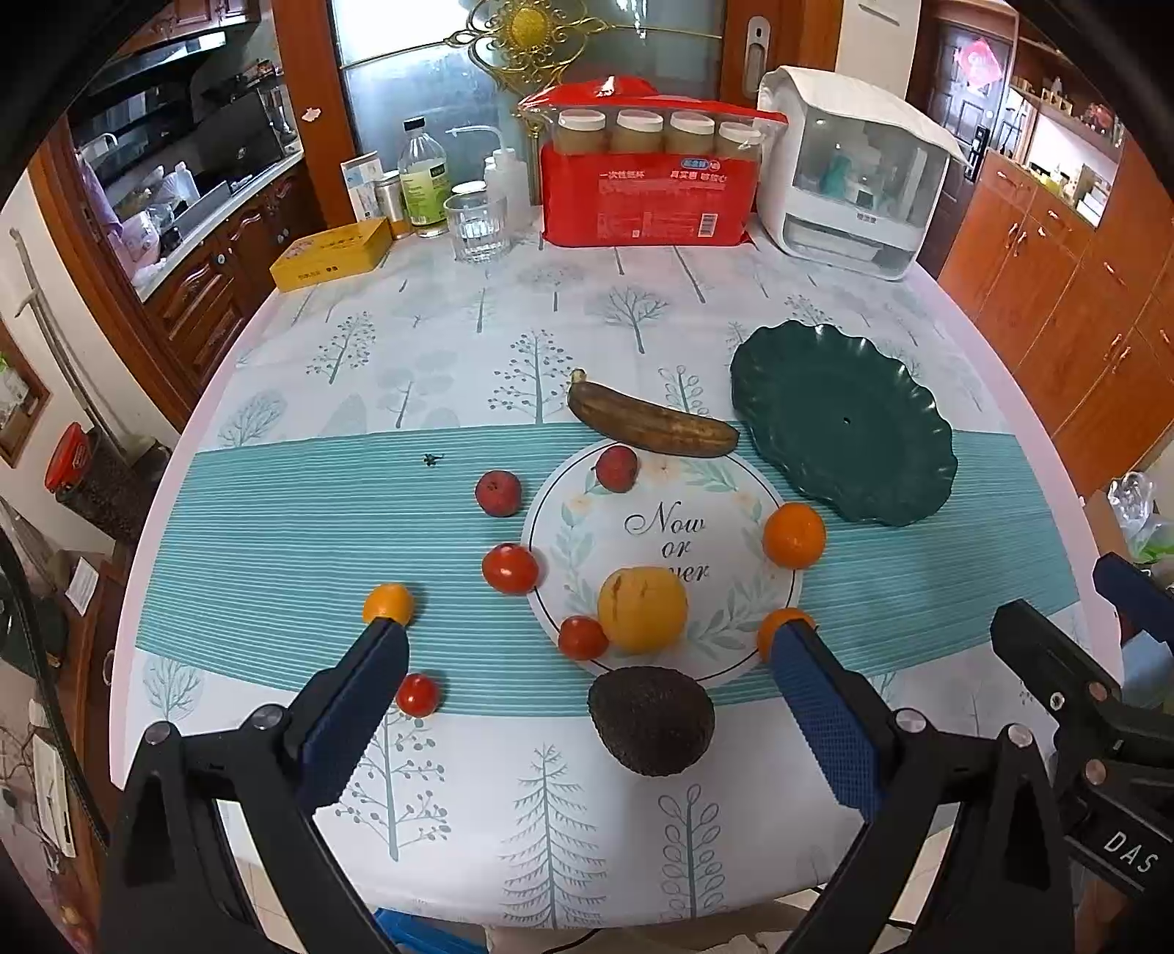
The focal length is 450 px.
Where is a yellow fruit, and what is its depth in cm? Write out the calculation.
Pixel: (642, 614)
Endpoints: (597, 610), (687, 610)
Size in pixels = 687 - 597 = 90 px
Physical size ~ 5.2 cm
Depth = focal length * physical size / size in pixels = 450 * 5.2 / 90 = 26.0 cm
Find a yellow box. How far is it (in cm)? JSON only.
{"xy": [352, 249], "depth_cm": 50.4}
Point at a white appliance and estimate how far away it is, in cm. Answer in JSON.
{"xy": [850, 187], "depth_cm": 43.3}
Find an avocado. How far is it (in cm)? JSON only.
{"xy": [650, 713], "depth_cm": 20.3}
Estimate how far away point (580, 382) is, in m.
0.366
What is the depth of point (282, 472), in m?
0.351
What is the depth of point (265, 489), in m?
0.342
